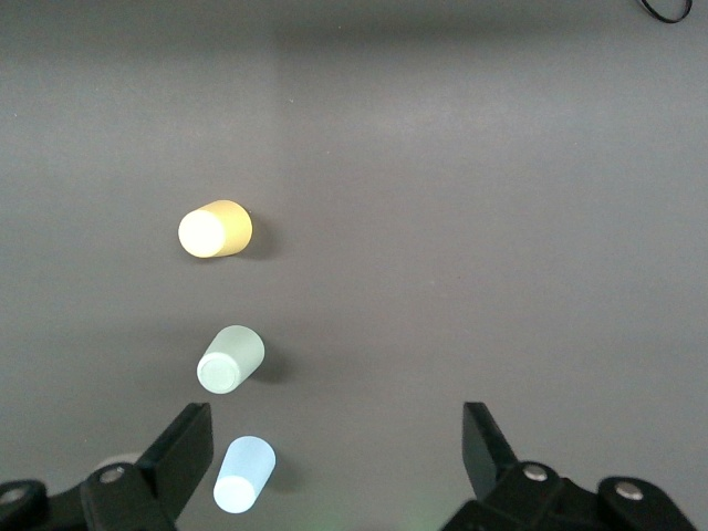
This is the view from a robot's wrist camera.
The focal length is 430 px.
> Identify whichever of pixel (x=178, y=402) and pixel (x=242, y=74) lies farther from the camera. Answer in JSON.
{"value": "pixel (x=178, y=402)"}
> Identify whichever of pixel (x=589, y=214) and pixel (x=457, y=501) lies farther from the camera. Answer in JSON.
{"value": "pixel (x=457, y=501)"}
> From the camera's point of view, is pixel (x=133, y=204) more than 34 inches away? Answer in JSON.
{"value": false}
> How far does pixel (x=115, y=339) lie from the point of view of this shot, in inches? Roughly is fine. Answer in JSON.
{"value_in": 25}
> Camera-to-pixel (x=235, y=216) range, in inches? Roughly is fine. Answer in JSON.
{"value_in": 22}
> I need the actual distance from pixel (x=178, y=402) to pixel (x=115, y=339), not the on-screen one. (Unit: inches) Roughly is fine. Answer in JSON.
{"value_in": 5}
